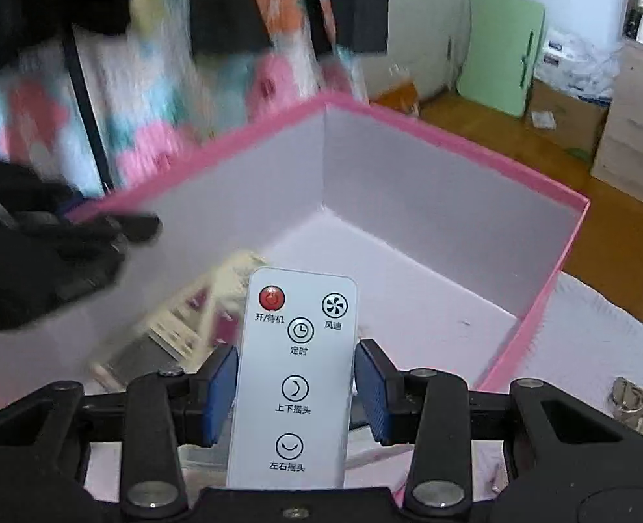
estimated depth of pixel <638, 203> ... 1.691 m
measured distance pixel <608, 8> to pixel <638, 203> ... 0.847 m
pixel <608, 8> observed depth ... 1.613 m
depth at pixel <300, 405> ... 0.129 m
